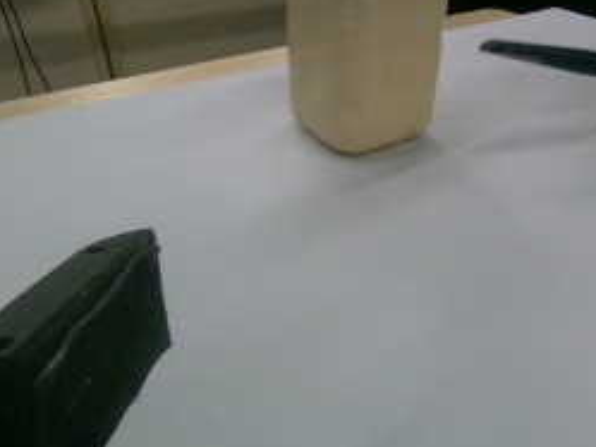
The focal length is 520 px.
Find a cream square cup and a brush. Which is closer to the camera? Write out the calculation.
Cream square cup: at (362, 27), depth: about 29.0 cm
Brush: at (587, 63), depth: about 35.6 cm
Compare the depths: 29.0 < 35.6
Closer to the camera: cream square cup
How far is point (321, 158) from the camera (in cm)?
34.2
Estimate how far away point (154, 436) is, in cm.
18.0
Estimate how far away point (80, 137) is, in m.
0.356
